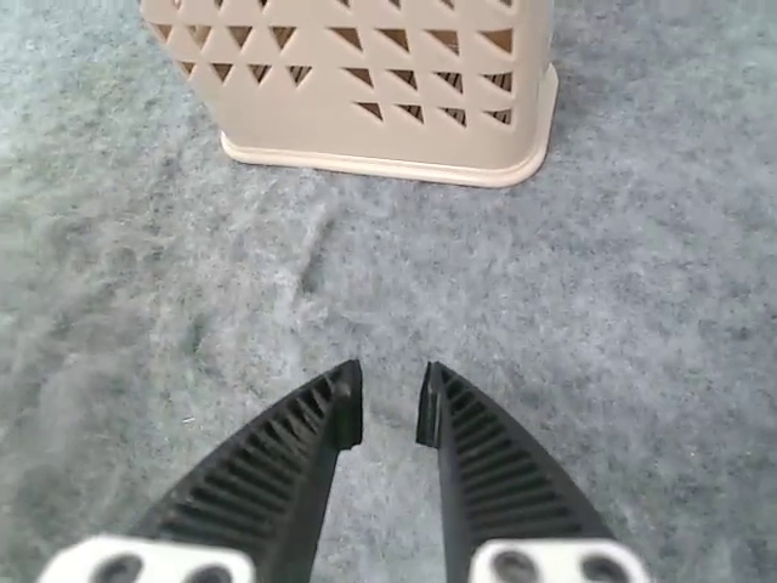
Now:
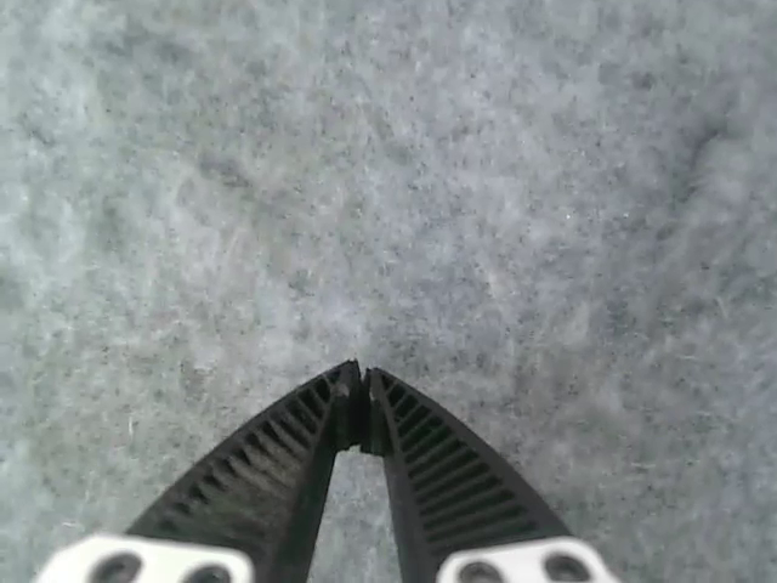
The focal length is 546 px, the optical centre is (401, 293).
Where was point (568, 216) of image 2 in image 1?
[692, 454]
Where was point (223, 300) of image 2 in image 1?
[385, 528]
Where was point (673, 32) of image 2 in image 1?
[760, 292]
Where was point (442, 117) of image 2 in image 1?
[565, 367]
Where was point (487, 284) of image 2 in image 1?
[623, 519]
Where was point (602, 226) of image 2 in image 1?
[727, 463]
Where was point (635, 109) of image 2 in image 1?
[738, 358]
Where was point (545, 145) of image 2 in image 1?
[660, 389]
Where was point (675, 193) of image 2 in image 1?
out of view
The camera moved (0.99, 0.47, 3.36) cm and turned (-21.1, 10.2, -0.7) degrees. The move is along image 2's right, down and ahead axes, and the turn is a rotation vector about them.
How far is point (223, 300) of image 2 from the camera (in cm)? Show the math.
In image 1: (385, 528)
Lens distortion: small
Corrected for the turn = (385, 528) rotated by (21.1, -10.2, 0.7) degrees = (289, 315)
Disparity in x = 289 - 223 = 66 px
Pixels from centre = 289 - 401 = -112 px
Depth = (focal length * move right - pixels from centre * move ahead) / disparity = (546 * 0.99 - (-112) * 3.36) / 66 = (540.54 - (-376.32)) / 66 = 916.86 / 66 = 13.9 cm
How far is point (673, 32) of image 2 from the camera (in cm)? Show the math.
In image 1: (760, 292)
Lens distortion: small
Corrected for the turn = (760, 292) rotated by (21.1, -10.2, 0.7) degrees = (653, 95)
Disparity in y = 95 - 32 = 63 px
Pixels from centre = 95 - 293 = -198 px
Depth = (focal length * move down - pixels from centre * move ahead) / disparity = (546 * 0.47 - (-198) * 3.36) / 63 = (256.62 - (-665.28)) / 63 = 921.9 / 63 = 14.6 cm
